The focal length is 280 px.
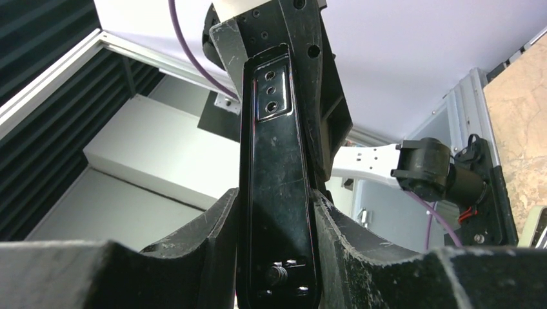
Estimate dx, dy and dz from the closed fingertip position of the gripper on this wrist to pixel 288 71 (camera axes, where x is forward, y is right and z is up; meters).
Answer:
(0.020, 0.008, 0.079)

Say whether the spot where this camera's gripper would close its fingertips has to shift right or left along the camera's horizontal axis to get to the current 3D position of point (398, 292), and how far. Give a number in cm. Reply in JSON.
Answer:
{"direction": "right", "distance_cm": 2.1}

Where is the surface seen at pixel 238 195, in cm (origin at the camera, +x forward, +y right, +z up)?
(13.0, -1.8, -1.7)

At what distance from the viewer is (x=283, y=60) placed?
0.574 ft

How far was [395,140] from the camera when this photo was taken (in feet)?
2.69

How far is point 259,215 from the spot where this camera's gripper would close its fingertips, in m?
0.02

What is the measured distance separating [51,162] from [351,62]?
282.3cm

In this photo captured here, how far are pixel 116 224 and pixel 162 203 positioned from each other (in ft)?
1.46

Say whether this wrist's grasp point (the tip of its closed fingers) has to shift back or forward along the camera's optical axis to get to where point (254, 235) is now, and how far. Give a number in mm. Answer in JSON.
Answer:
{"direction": "back", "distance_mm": 26}

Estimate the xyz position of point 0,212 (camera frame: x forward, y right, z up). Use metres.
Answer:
(2.075, -2.078, -0.403)

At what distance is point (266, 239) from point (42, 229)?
10.374 ft

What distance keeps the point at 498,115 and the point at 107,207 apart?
10.001ft

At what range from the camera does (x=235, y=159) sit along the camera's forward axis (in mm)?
3054

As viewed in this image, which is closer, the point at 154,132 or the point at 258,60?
the point at 258,60

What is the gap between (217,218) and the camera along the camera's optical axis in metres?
0.10

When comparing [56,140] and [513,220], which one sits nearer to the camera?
[513,220]

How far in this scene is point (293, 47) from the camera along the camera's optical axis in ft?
0.58

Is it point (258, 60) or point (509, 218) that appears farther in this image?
point (509, 218)

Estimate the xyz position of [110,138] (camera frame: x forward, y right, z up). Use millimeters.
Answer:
(2856, -1727, 202)

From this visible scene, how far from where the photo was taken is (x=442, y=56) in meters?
0.59

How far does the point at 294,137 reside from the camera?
0.463ft

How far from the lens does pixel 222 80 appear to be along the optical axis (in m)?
0.80

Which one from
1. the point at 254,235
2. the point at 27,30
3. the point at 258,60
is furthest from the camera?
the point at 27,30

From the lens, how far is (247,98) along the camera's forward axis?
168 millimetres

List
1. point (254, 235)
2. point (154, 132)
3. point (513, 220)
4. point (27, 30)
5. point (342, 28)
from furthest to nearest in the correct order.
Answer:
point (154, 132) > point (27, 30) > point (342, 28) > point (513, 220) > point (254, 235)

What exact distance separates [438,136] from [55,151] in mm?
2873

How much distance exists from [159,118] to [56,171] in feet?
3.58
